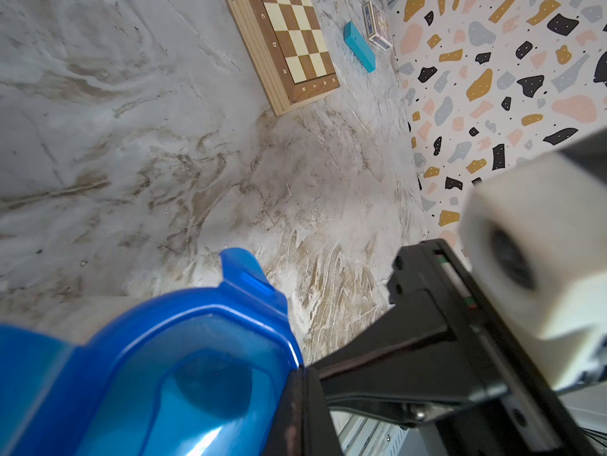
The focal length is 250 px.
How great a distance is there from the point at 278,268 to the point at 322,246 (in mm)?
81

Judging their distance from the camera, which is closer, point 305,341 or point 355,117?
point 305,341

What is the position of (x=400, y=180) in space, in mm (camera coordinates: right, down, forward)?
(210, -94, 556)

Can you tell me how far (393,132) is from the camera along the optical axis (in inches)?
21.87

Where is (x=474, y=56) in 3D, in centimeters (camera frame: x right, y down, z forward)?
(38.8, -36.2, 59.2)

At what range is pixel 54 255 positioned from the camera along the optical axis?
154 mm

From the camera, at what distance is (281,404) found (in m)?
0.07

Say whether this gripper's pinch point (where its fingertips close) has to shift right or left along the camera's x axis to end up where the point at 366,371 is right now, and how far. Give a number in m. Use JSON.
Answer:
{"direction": "right", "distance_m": 0.026}

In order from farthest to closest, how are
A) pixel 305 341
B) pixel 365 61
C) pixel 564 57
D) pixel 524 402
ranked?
1. pixel 564 57
2. pixel 365 61
3. pixel 305 341
4. pixel 524 402

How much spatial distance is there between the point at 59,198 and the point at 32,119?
0.148 feet

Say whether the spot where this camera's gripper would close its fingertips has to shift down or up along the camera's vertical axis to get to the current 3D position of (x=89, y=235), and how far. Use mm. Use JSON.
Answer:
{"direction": "up", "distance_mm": 49}

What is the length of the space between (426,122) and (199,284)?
0.69m

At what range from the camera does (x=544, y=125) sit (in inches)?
21.47

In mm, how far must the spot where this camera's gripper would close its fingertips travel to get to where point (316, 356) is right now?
236

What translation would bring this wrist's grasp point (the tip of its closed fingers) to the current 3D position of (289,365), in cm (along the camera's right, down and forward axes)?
(-0.6, 0.2, 1.6)

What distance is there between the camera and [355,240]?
0.40m

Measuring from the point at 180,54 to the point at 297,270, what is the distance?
22.5cm

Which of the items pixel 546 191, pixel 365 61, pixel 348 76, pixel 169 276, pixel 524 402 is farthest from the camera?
pixel 365 61

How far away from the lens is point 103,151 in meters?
0.18

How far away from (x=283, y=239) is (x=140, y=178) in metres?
0.15

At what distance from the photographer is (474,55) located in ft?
1.94

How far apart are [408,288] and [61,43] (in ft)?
0.84

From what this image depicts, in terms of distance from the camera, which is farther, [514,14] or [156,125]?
[514,14]

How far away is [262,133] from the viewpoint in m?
0.28

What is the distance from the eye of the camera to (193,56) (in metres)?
0.23

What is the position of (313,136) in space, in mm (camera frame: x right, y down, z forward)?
(14, -116, 351)

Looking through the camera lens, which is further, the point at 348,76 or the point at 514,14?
the point at 514,14
